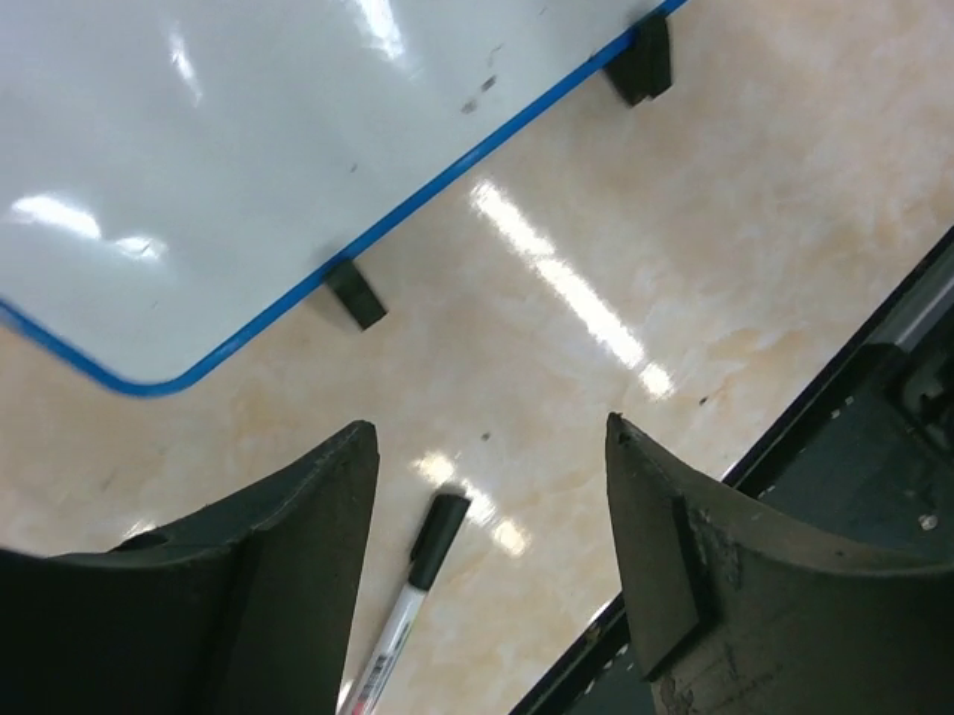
[request] how far is the marker located at 404,618 off the gripper centerline, left or right?
A. 3.6 centimeters to the left B. 3.6 centimeters to the right
[reply] A. 3.6 centimeters to the left
